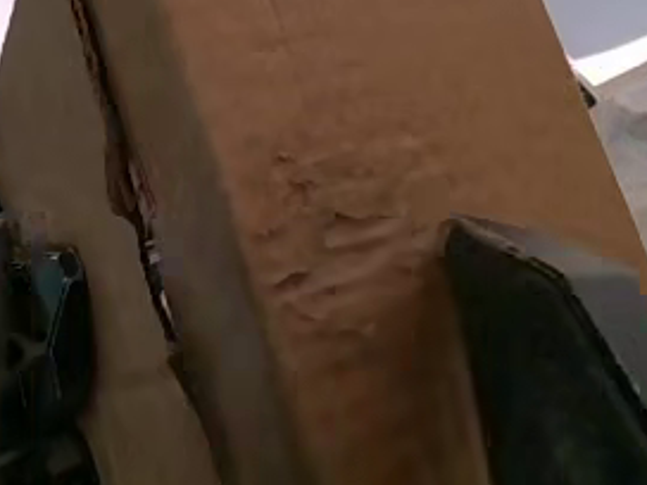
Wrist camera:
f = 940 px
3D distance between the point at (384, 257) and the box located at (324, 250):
0.006 meters
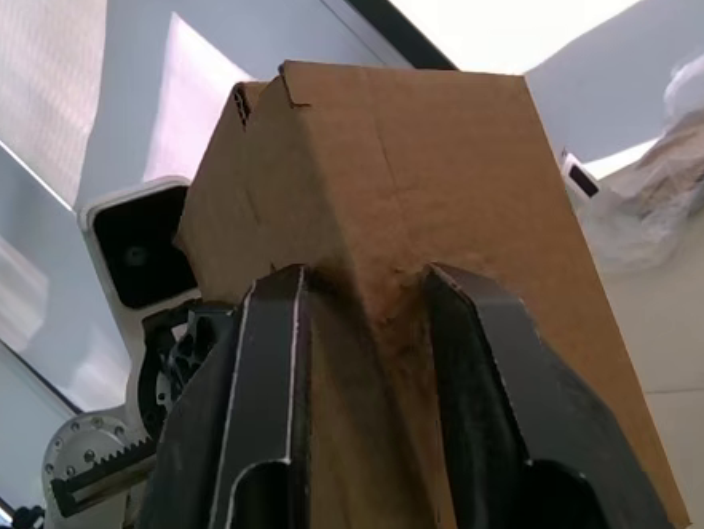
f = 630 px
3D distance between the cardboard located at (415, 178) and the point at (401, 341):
0.030 meters
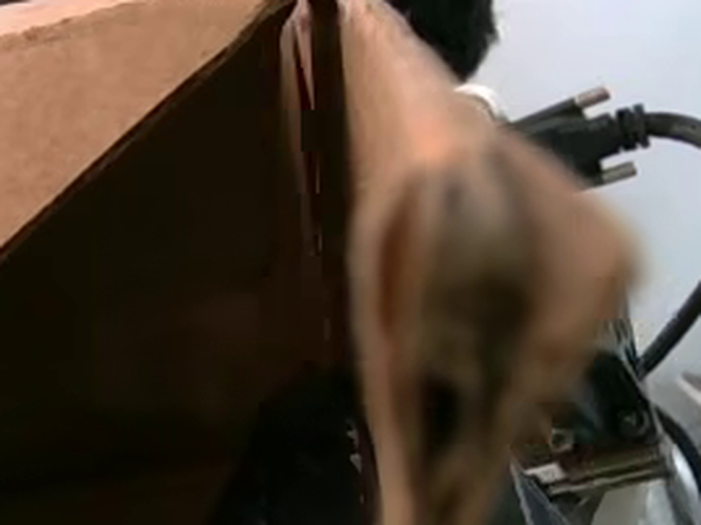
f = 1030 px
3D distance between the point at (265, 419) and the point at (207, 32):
0.029 meters
